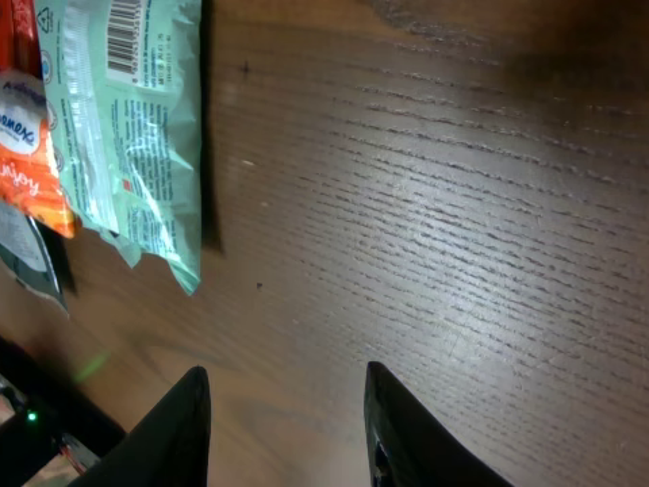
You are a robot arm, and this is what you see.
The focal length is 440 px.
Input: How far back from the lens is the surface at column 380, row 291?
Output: About 0.168 m.
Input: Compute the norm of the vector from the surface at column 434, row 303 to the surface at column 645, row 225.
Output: About 0.064 m.
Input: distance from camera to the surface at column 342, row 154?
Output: About 0.149 m.
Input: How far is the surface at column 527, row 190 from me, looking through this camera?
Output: About 0.126 m.
